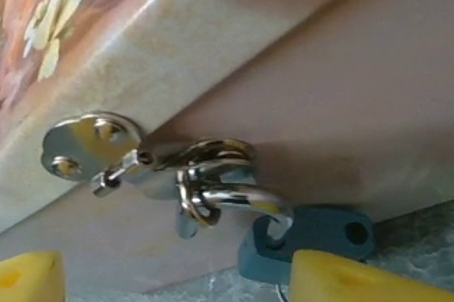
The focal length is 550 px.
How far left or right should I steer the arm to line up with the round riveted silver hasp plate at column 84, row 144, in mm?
Left by 14 mm
